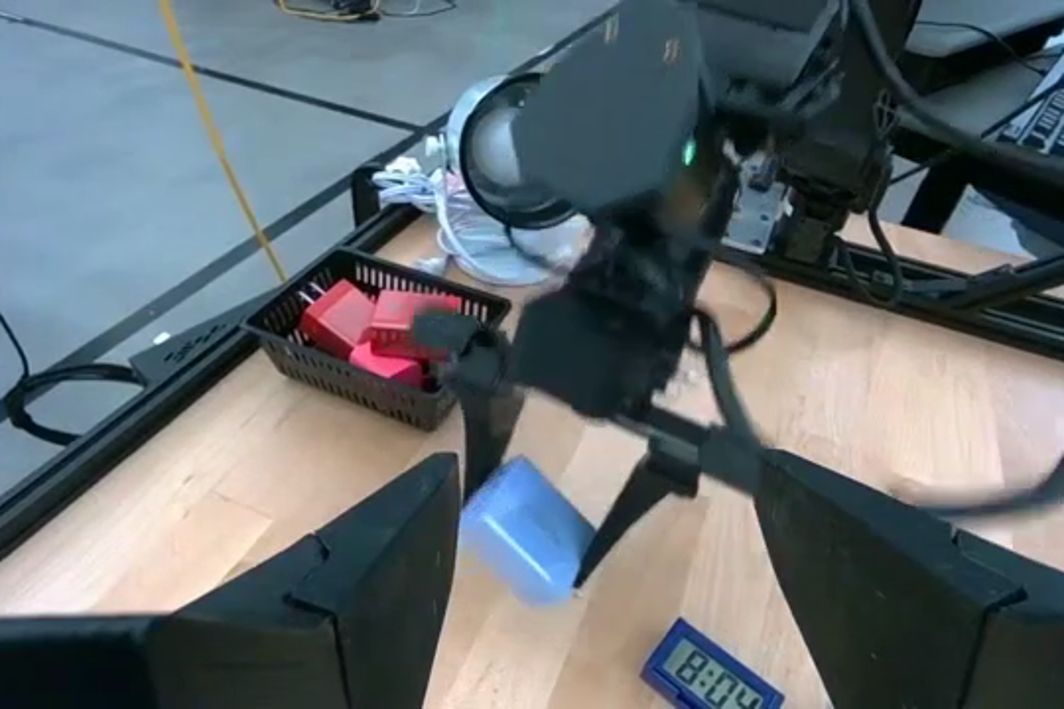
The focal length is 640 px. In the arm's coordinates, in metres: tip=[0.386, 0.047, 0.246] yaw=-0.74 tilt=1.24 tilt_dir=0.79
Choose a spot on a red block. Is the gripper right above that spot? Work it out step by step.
Red block: pixel (335, 318)
Where the gripper would land: below the picture
Offset right in the picture ≈ -0.140 m
Offset up in the picture ≈ 0.299 m
Picture right, in the arm's axes = (cos(yaw), sin(yaw)) = (cos(-0.74), sin(-0.74)) = (0.738, -0.674)
Picture up, in the arm's axes = (-sin(yaw), cos(yaw)) = (0.674, 0.738)
Move = offset right × picture right + offset up × picture up = -0.140 × (0.738, -0.674) + 0.299 × (0.674, 0.738) = (0.098, 0.315) m
Target = tip + move = (0.386, 0.047) + (0.098, 0.315) = (0.484, 0.362) m
Length of the move = √(0.098² + 0.315²) = 0.330 m
Lined up (within 0.02 m)? 0.330 ≥ 0.02, so no
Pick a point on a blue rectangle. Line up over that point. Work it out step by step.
Blue rectangle: pixel (718, 666)
Where the gripper would land: below the picture
Offset right in the picture ≈ 0.104 m
Offset up in the picture ≈ 0.080 m
Picture right, in the arm's axes = (cos(yaw), sin(yaw)) = (cos(-0.74), sin(-0.74)) = (0.738, -0.674)
Picture up, in the arm's axes = (-sin(yaw), cos(yaw)) = (0.674, 0.738)
Move = offset right × picture right + offset up × picture up = 0.104 × (0.738, -0.674) + 0.080 × (0.674, 0.738) = (0.131, -0.011) m
Target = tip + move = (0.386, 0.047) + (0.131, -0.011) = (0.517, 0.036) m
Length of the move = √(0.131² + (-0.011)²) = 0.131 m
Lined up already (within 0.02 m)? 0.131 ≥ 0.02, so no
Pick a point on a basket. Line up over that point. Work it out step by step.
Basket: pixel (418, 406)
Where the gripper would land: below the picture
Offset right in the picture ≈ -0.071 m
Offset up in the picture ≈ 0.229 m
Picture right, in the arm's axes = (cos(yaw), sin(yaw)) = (cos(-0.74), sin(-0.74)) = (0.738, -0.674)
Picture up, in the arm's axes = (-sin(yaw), cos(yaw)) = (0.674, 0.738)
Move = offset right × picture right + offset up × picture up = -0.071 × (0.738, -0.674) + 0.229 × (0.674, 0.738) = (0.102, 0.217) m
Target = tip + move = (0.386, 0.047) + (0.102, 0.217) = (0.488, 0.264) m
Length of the move = √(0.102² + 0.217²) = 0.240 m
Lined up already (within 0.02 m)? 0.240 ≥ 0.02, so no
